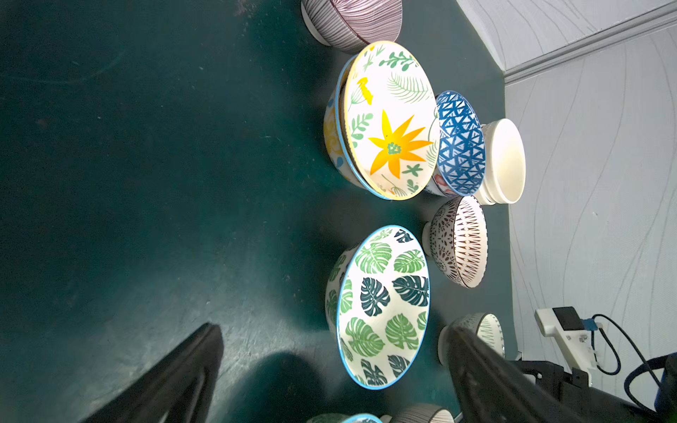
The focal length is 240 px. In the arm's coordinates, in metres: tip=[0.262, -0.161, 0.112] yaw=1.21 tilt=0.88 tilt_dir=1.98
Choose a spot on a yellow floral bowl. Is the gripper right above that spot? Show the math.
Yellow floral bowl: pixel (389, 119)
Spot straight below the gripper: (244, 292)
Gap right in the picture: about 0.127 m
Gap up in the picture: about 0.146 m
Picture right, in the arm's axes = (cos(yaw), sin(yaw)) = (cos(1.21), sin(1.21)) = (0.353, 0.936)
Picture up, in the arm's axes = (-sin(yaw), cos(yaw)) = (-0.936, 0.353)
Move = gap right * picture right + gap up * picture up = 0.127 * (0.353, 0.936) + 0.146 * (-0.936, 0.353) = (-0.092, 0.170) m
New position = tip + move = (0.262, -0.161) + (-0.092, 0.170) = (0.170, 0.009) m
Length of the move = sqrt((-0.092)^2 + 0.170^2) = 0.193 m
Lined up (within 0.02 m)? 0.193 >= 0.02, so no
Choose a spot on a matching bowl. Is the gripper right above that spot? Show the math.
Matching bowl: pixel (377, 294)
Spot straight below the gripper: (244, 292)
Gap right in the picture: about 0.133 m
Gap up in the picture: about -0.020 m
Picture right, in the arm's axes = (cos(yaw), sin(yaw)) = (cos(1.21), sin(1.21)) = (0.353, 0.936)
Picture up, in the arm's axes = (-sin(yaw), cos(yaw)) = (-0.936, 0.353)
Move = gap right * picture right + gap up * picture up = 0.133 * (0.353, 0.936) + (-0.020) * (-0.936, 0.353) = (0.066, 0.117) m
New position = tip + move = (0.262, -0.161) + (0.066, 0.117) = (0.328, -0.044) m
Length of the move = sqrt(0.066^2 + 0.117^2) = 0.134 m
Lined up (within 0.02 m)? 0.134 >= 0.02, so no
